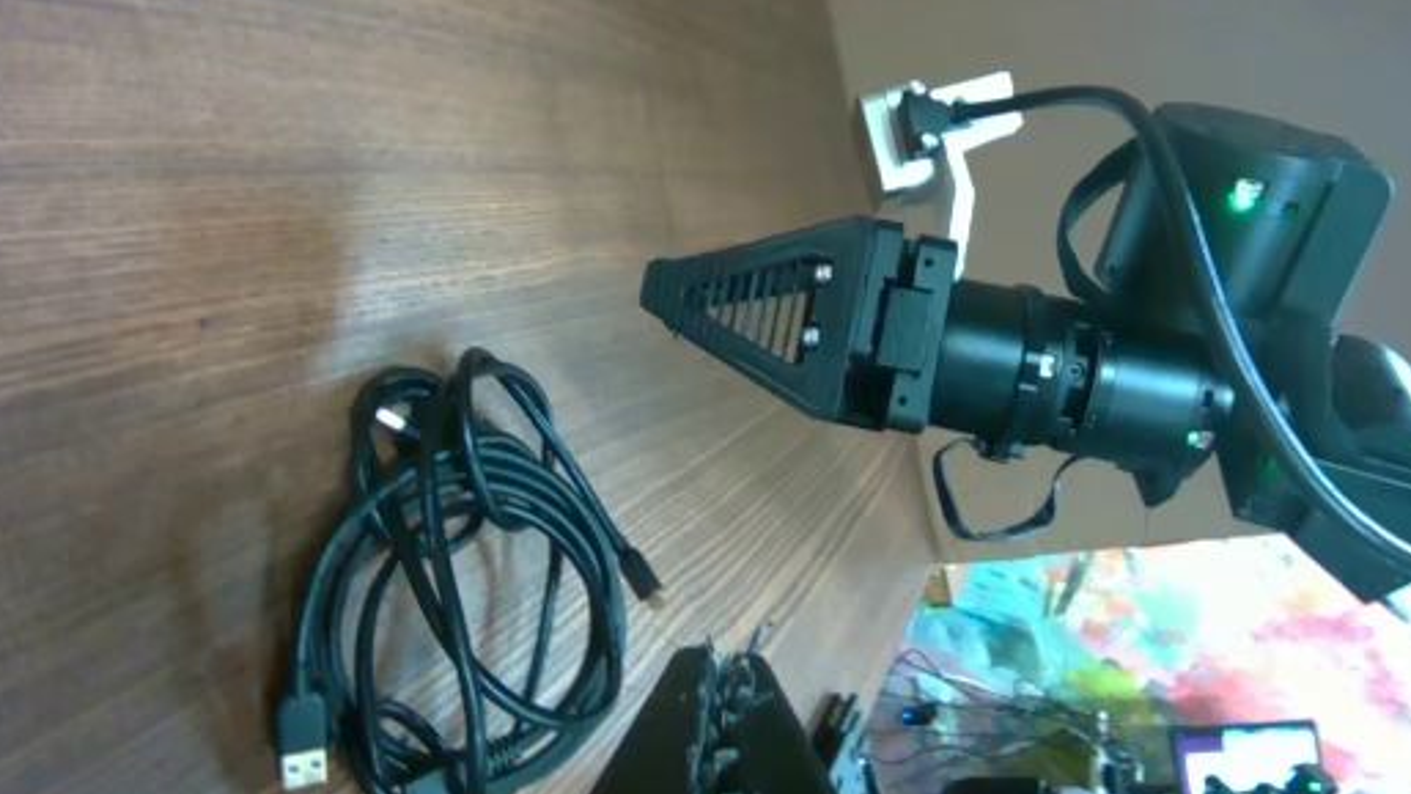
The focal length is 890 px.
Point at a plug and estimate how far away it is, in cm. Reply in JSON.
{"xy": [303, 732], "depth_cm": 25.5}
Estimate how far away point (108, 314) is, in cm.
23.7
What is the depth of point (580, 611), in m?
0.406
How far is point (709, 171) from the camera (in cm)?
59.9
